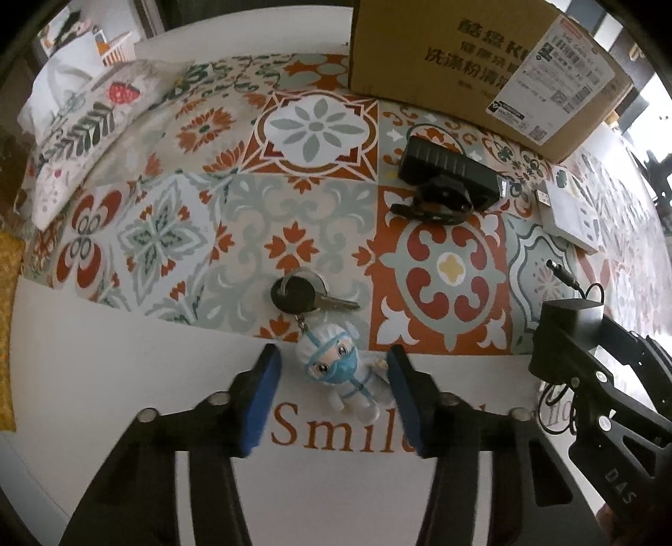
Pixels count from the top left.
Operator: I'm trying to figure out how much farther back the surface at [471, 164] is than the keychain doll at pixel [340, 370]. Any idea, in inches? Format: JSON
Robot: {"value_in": 1.1}
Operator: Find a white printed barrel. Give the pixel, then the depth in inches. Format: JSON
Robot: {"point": null, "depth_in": null}
